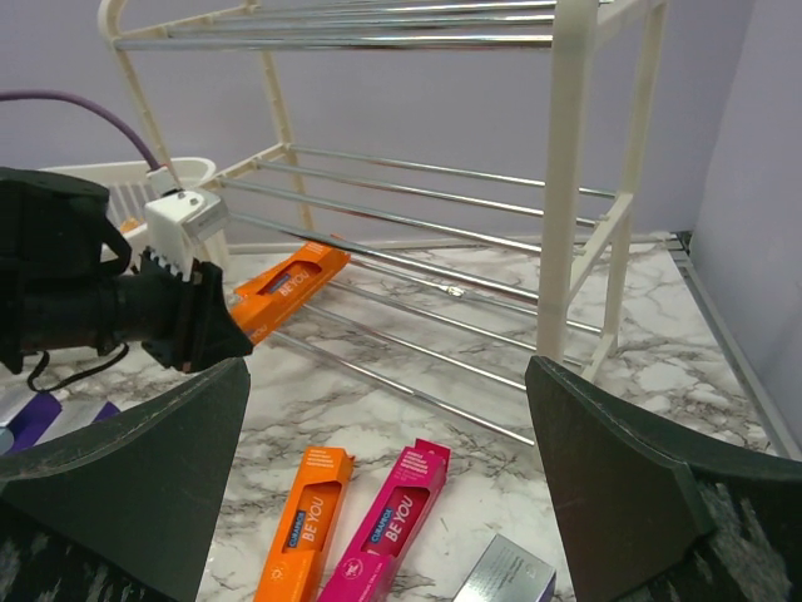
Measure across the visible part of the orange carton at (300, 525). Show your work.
Actual size ≈ 4.5 cm
Endpoints: (280, 519), (333, 536)
Apparent size = √((333 - 280)² + (536 - 519)²) = 56 px
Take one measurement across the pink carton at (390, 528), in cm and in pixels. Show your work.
Actual size ≈ 4.2 cm
Endpoints: (366, 515), (412, 541)
Apparent size = √((412 - 366)² + (541 - 515)²) = 53 px
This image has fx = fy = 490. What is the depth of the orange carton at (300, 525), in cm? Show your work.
Distance = focal length × actual size / apparent size = 490 × 4.5 / 56 = 39.4 cm
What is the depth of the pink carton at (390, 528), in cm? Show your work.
Distance = focal length × actual size / apparent size = 490 × 4.2 / 53 = 38.8 cm
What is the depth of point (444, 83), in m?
0.662
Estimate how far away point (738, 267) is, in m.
0.612
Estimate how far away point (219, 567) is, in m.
0.409
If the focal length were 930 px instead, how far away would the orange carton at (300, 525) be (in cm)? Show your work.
Distance = focal length × actual size / apparent size = 930 × 4.5 / 56 = 74.7 cm
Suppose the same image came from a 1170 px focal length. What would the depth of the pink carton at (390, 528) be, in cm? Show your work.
Distance = focal length × actual size / apparent size = 1170 × 4.2 / 53 = 92.7 cm
